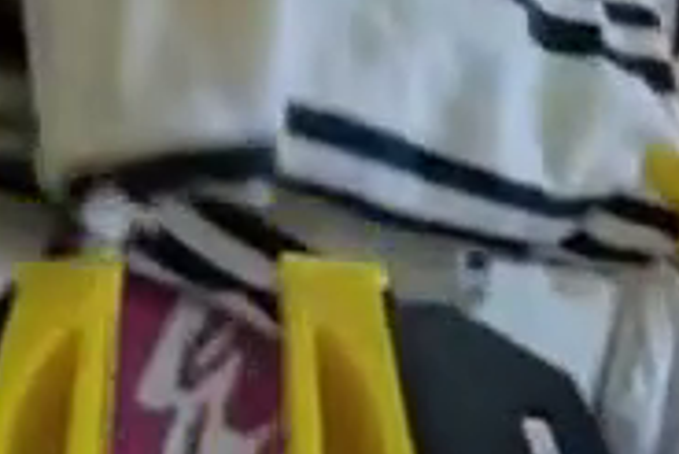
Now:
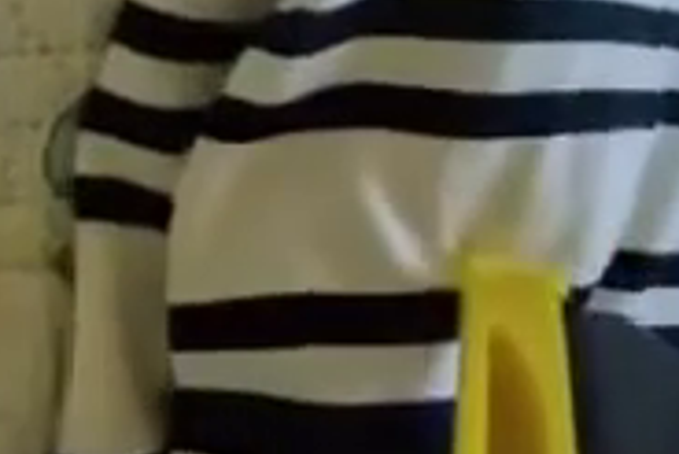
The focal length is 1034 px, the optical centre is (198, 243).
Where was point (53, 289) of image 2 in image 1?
out of view
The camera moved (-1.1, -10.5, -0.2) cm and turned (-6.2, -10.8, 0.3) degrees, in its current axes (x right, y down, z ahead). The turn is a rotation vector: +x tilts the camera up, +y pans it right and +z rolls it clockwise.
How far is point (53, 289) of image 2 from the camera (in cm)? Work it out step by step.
Same point in image 1: out of view, so can't triangulate
Depth ~ 17.6 cm
